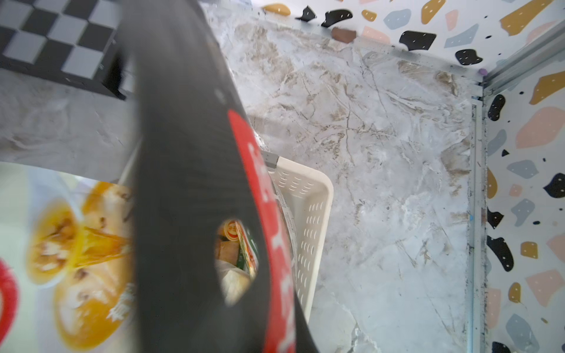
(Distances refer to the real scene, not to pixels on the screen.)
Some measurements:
**Question:** Please determine how far apart the point at (324, 196) and the point at (341, 323) are. Answer in a sentence.
**Answer:** My estimate is 17 cm.

**Question:** please estimate depth for the point at (388, 117)
Tell me briefly.
**Answer:** About 32 cm.

**Question:** Is it the case that the point at (424, 122) is closer to the camera than the point at (324, 196)? Return a boolean.
**Answer:** false

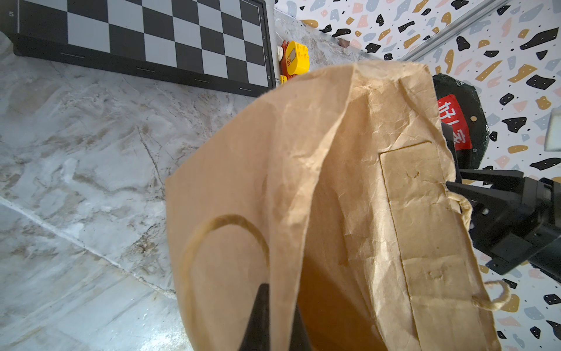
**Question:** Please determine how far apart the point at (385, 286) and the point at (86, 139) are. Answer in a sentence.
**Answer:** My estimate is 40 cm.

**Question:** please estimate depth for the point at (110, 325)
Tell me briefly.
**Answer:** About 25 cm.

**Question:** Is it the case that the point at (86, 139) is closer to the camera than the point at (390, 292)? Return a boolean.
**Answer:** false

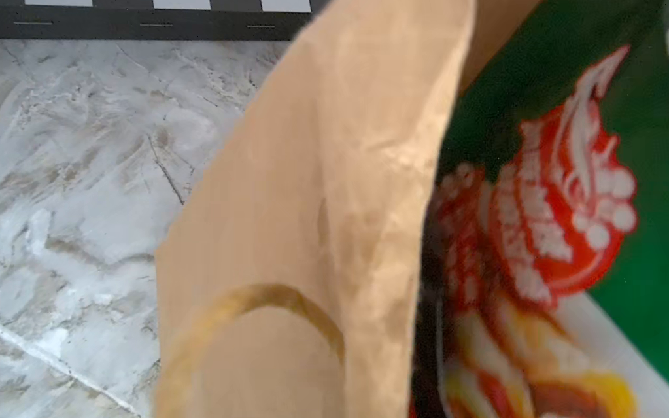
**Question:** Please determine how far apart the point at (34, 47) and the point at (82, 316) are. Answer in a sentence.
**Answer:** My estimate is 19 cm.

**Question:** please estimate depth for the point at (34, 47)
Tell me briefly.
**Answer:** About 35 cm.

**Question:** Is it the case that the point at (12, 264) is closer to the camera than the point at (244, 83)? Return a boolean.
**Answer:** true

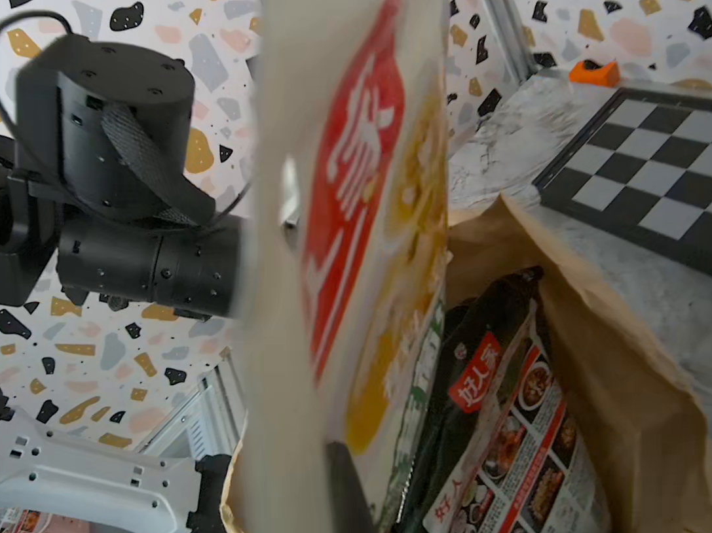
**Question:** Please determine how far apart the point at (99, 307) and the point at (551, 524) are. Answer in a sentence.
**Answer:** My estimate is 64 cm.

**Question:** please estimate depth for the point at (534, 183)
Tell me briefly.
**Answer:** About 59 cm.

**Question:** Is it the case that the point at (331, 468) is closer to the camera than the point at (551, 524)? Return a boolean.
**Answer:** true

